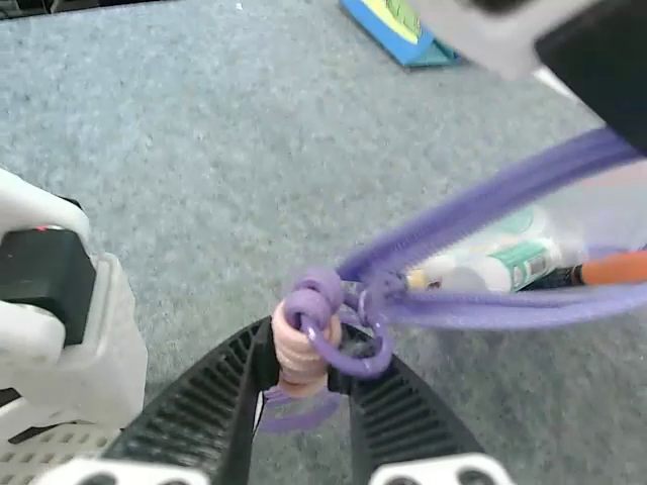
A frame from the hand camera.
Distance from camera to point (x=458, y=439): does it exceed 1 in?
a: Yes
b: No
a
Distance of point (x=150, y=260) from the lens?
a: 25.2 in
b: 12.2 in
b
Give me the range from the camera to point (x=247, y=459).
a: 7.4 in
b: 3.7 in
b
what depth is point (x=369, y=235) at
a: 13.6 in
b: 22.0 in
a
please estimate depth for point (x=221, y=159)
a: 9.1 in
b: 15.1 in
b
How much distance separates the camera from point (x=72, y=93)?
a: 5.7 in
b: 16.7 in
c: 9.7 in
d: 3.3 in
b
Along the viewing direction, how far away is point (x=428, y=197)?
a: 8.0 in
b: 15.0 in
b
